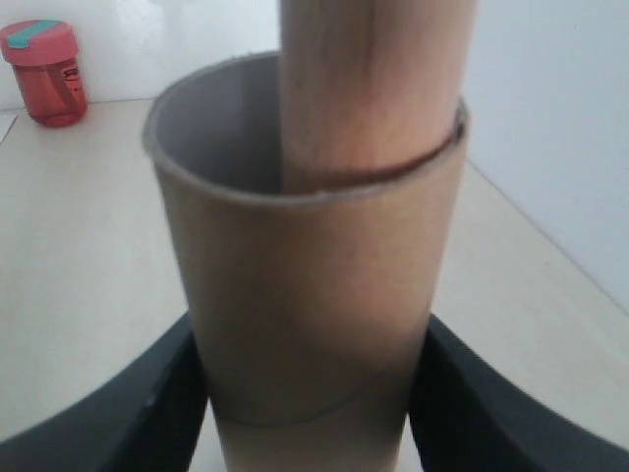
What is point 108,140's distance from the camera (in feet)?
2.01

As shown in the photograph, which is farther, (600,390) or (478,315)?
(478,315)

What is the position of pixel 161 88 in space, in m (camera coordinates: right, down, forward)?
(-0.221, -0.187, 0.712)

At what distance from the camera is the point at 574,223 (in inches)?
18.02

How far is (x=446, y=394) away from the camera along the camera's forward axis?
0.09 meters

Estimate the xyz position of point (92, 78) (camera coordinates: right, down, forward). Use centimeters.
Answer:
(-30.6, -19.2, 67.9)

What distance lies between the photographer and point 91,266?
42.8 centimetres

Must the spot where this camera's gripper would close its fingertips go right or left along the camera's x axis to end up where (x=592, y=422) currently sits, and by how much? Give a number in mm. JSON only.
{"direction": "right", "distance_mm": 190}

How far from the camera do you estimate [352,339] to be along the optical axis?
7.7cm

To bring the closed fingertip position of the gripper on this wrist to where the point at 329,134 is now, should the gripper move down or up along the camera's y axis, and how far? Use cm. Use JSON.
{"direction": "up", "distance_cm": 4.3}

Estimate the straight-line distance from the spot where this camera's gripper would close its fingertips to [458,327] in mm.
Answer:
304

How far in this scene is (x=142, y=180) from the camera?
0.54 m

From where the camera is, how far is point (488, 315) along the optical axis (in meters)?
0.41

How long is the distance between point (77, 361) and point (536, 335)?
0.35m

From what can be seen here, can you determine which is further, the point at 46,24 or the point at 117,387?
the point at 46,24

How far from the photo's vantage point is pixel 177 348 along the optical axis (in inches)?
3.68

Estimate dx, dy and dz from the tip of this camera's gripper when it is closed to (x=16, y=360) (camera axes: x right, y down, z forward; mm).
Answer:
(-211, 71, 228)

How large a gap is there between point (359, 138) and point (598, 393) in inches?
14.67

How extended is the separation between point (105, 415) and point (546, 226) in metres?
0.50

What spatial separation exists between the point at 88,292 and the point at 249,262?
0.38m

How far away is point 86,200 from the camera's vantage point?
508 millimetres

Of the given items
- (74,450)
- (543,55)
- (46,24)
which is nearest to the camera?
(74,450)

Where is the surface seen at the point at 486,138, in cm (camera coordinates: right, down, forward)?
(20.3, -9.1, 57.1)

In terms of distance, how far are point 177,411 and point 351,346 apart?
37 mm

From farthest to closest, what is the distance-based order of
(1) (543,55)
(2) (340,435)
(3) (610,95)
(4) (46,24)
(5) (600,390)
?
(4) (46,24), (1) (543,55), (3) (610,95), (5) (600,390), (2) (340,435)

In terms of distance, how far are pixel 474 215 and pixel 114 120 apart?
478mm
